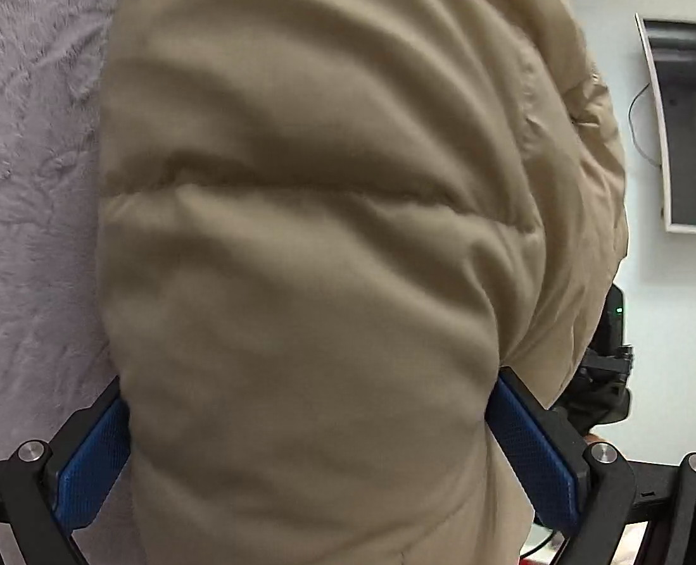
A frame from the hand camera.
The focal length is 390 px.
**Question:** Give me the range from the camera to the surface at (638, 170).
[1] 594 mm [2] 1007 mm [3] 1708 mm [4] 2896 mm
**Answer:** 2

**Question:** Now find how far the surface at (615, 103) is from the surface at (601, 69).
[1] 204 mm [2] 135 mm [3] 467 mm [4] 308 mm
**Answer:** 2

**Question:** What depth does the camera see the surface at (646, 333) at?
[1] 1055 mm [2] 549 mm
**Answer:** 1

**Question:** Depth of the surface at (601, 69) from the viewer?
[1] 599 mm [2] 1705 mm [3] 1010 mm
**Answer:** 3

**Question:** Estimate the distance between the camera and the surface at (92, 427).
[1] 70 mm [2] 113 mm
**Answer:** 1

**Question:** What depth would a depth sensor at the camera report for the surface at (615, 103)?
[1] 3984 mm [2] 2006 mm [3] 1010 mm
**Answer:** 3

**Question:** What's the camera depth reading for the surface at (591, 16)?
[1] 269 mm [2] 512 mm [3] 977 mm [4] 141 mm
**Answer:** 3

